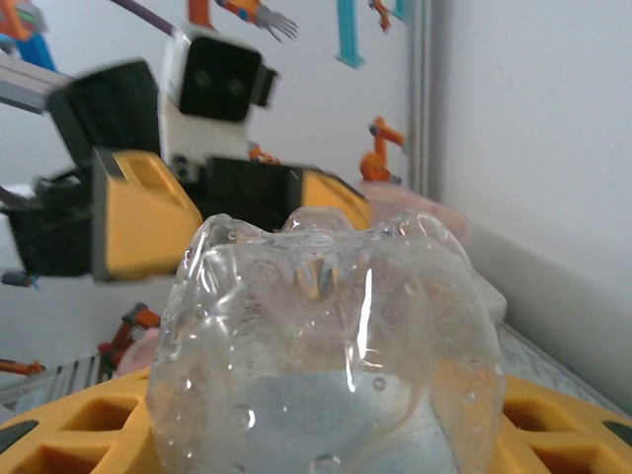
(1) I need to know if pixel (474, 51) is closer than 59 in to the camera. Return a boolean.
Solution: true
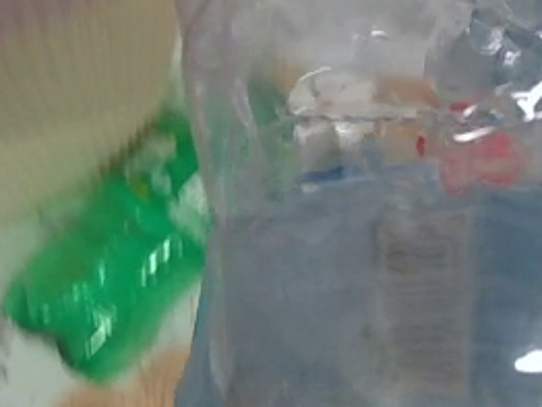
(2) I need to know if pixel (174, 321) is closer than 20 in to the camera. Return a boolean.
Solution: true
